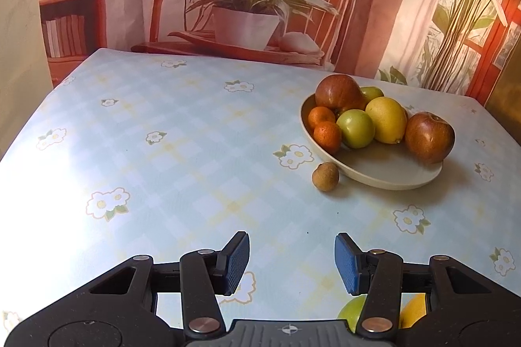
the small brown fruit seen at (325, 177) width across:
2.7 cm
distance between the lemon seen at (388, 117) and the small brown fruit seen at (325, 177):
12.6 cm
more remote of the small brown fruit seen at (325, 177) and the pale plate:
the pale plate
